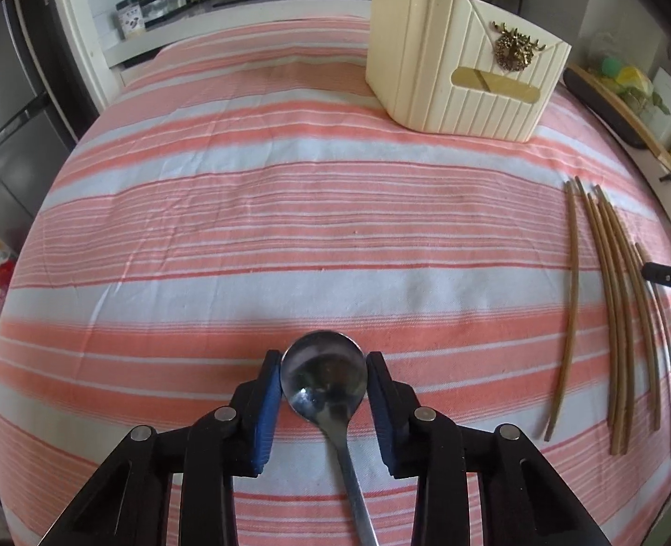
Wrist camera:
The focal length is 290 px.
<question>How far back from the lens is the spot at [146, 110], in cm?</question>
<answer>22.9 cm</answer>
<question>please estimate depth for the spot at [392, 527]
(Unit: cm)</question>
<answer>8.7 cm</answer>
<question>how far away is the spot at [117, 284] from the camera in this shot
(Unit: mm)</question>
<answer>135 mm</answer>
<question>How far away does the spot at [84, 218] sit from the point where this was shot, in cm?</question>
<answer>15.8 cm</answer>
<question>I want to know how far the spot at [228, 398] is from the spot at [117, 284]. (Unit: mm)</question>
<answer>98 mm</answer>
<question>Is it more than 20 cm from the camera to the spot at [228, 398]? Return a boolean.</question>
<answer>False</answer>
